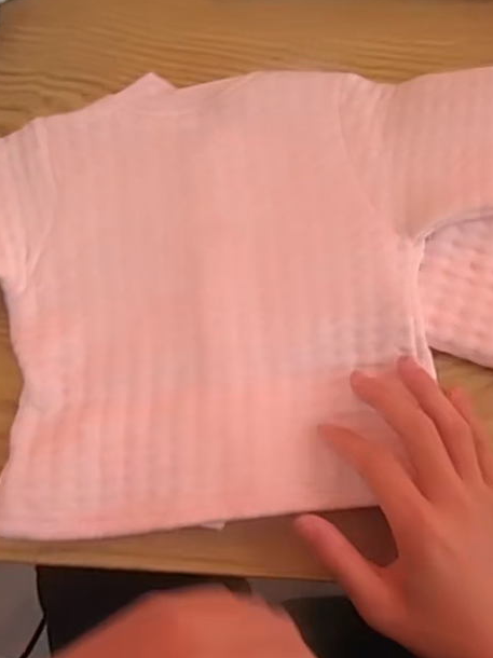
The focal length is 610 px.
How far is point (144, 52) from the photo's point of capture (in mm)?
457

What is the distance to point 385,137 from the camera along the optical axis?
39.2 centimetres

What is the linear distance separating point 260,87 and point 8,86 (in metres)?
0.190

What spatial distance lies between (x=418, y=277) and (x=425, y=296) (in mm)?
13

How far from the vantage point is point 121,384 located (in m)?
0.383

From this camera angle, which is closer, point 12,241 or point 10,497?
point 10,497

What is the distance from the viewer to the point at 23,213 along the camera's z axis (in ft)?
1.345

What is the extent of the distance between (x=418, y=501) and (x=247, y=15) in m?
0.362

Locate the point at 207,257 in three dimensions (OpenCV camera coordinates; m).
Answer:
(-0.024, -0.046, 0.391)

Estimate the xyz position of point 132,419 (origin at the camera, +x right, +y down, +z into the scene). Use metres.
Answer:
(-0.068, 0.054, 0.376)

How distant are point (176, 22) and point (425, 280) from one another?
27.2cm

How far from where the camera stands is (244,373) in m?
0.372

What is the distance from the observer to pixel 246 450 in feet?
1.170

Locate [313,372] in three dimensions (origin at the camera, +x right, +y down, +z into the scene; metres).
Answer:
(0.042, 0.026, 0.371)

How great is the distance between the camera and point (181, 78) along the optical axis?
45.0 centimetres

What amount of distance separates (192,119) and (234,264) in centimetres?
11.2

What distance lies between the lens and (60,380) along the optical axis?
15.13 inches

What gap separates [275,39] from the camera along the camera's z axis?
45.3cm

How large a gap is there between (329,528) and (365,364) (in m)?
0.098
